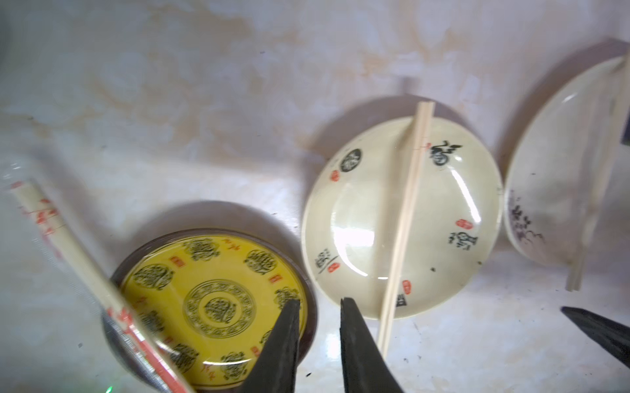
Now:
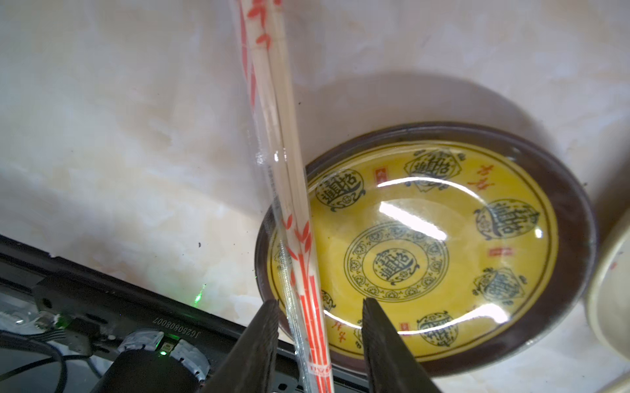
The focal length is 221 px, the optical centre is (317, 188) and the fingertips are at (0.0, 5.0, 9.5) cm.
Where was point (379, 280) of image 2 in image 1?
[217, 323]
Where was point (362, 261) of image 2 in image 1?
[198, 314]
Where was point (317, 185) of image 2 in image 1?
[132, 280]
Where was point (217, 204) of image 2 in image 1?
[82, 311]
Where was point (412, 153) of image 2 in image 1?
[181, 245]
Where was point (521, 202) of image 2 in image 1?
[260, 250]
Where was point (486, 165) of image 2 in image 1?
[224, 239]
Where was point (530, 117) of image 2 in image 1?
[242, 205]
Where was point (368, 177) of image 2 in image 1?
[169, 263]
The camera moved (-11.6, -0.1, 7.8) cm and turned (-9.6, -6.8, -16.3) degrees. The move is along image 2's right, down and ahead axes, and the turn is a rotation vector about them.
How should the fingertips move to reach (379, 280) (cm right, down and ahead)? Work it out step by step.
Same point in image 1: (217, 323)
Lens distortion: small
With the camera's turn undone = (217, 323) rotated by (9.6, 6.8, 16.3) degrees = (228, 247)
Disparity in x = 228 - 379 = -151 px
Pixels from centre = 228 - 317 = -89 px
Depth = (focal length · move right - pixels from centre · move ahead) / disparity = (221 · (-11.6) - (-89) · 7.8) / (-151) = (-2563.6 - (-694.2)) / (-151) = -1869.4 / (-151) = 12.4 cm
Right of the camera ≈ 3.5 cm
Down from the camera ≈ 4.8 cm
From the fingertips = (right, down, depth) - fingertips = (3.5, 4.8, 12.4) - (0.0, 5.0, 9.5) = (3.5, -0.2, 2.9) cm
Is that point where the fingertips would close? no
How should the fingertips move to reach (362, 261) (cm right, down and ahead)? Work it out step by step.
Same point in image 1: (198, 314)
Lens distortion: small
With the camera's turn undone = (198, 314) rotated by (9.6, 6.8, 16.3) degrees = (214, 234)
Disparity in x = 214 - 362 = -148 px
Pixels from centre = 214 - 317 = -103 px
Depth = (focal length · move right - pixels from centre · move ahead) / disparity = (221 · (-11.6) - (-103) · 7.8) / (-148) = (-2563.6 - (-803.4)) / (-148) = -1760.2 / (-148) = 11.9 cm
Right of the camera ≈ 2.5 cm
Down from the camera ≈ 3.7 cm
From the fingertips = (right, down, depth) - fingertips = (2.5, 3.7, 11.9) - (0.0, 5.0, 9.5) = (2.5, -1.3, 2.4) cm
Is that point where the fingertips would close? no
